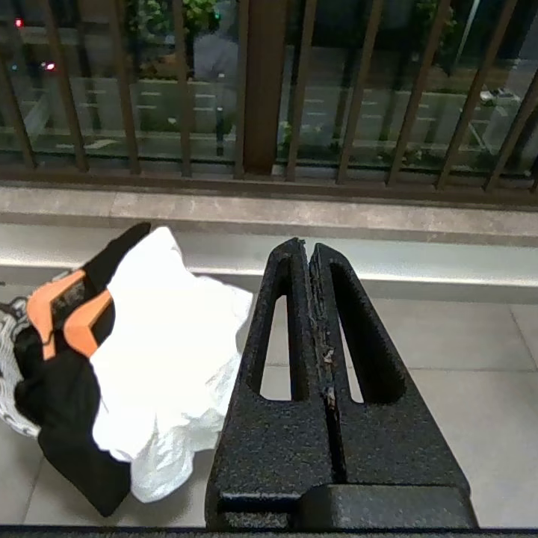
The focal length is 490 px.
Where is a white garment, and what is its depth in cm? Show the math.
Location: (166, 359)
Edges: (134, 494), (186, 269)
Apparent size = sqrt((186 - 134)**2 + (494 - 269)**2) = 231 px
Actual size ~ 37.9 cm
Distance = focal length * actual size / apparent size = 490 * 37.9 / 231 = 80.4 cm
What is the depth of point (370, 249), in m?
1.268
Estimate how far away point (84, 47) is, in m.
0.993
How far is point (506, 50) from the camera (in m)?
1.010
